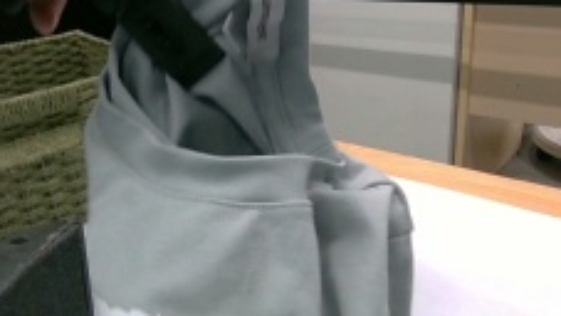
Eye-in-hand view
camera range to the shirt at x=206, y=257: 7.6in
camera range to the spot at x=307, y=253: 8.2in
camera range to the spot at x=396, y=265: 9.2in
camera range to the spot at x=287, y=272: 8.0in
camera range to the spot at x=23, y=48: 25.4in
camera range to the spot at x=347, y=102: 67.4in
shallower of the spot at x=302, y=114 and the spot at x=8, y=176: the spot at x=302, y=114
